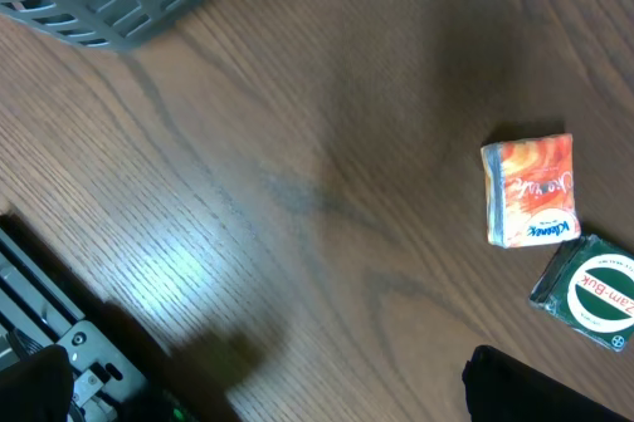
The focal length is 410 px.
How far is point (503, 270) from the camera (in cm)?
30.8
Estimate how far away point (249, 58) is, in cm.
30.5
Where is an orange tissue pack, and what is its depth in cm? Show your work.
Location: (528, 165)
Endpoints: (526, 141), (535, 244)
Size in the image = √((535 - 526)² + (244 - 141)²) = 103 px
Actual size ≈ 7.0 cm
Distance from the camera = focal length × actual size / size in the image = 410 × 7.0 / 103 = 27.9 cm
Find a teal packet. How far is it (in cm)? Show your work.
Location: (598, 288)
Endpoints: (574, 328), (622, 250)
Size in the image = √((622 - 574)² + (328 - 250)²) = 92 px
Actual size ≈ 6.3 cm
Distance from the camera = focal length × actual size / size in the image = 410 × 6.3 / 92 = 28.1 cm
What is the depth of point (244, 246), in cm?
31.5
